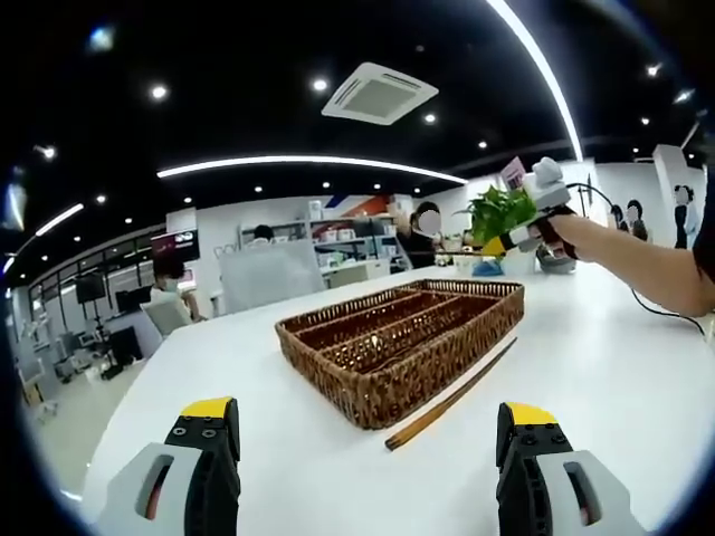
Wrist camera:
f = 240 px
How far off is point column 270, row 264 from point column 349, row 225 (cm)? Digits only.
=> 513.6
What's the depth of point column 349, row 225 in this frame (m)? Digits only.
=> 5.876
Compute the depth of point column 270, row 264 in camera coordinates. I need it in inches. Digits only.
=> 38.7
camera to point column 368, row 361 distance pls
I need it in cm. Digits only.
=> 25.6
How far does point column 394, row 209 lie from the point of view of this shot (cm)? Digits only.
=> 591.7
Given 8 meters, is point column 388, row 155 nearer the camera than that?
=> yep
